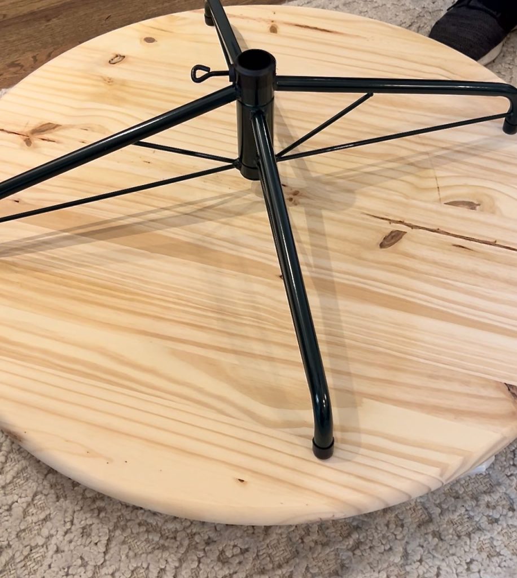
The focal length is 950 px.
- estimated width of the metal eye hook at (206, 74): 1.9 centimetres
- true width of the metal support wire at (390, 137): 0.5 centimetres
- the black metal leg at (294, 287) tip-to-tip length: 37.7 centimetres
